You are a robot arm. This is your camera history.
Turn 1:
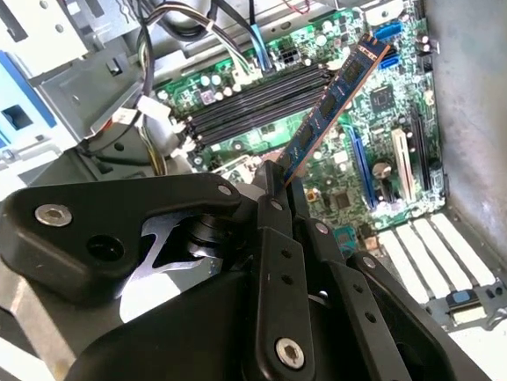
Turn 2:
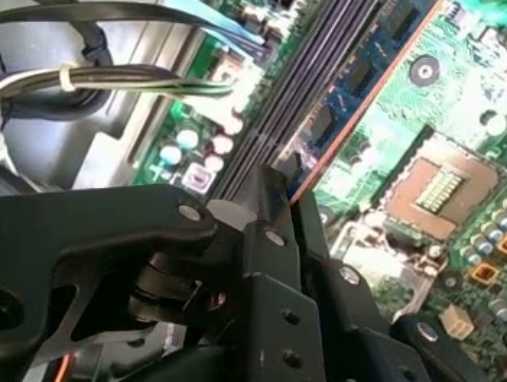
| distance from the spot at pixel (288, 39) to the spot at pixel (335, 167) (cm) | 5.8 |
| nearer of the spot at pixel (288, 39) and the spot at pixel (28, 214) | spot at pixel (28, 214) |
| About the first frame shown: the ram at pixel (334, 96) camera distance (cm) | 14.0 |
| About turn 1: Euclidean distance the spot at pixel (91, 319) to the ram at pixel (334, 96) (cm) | 11.6 |
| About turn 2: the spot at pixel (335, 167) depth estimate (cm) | 24.3 |
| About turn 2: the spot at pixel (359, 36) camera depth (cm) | 21.2 |
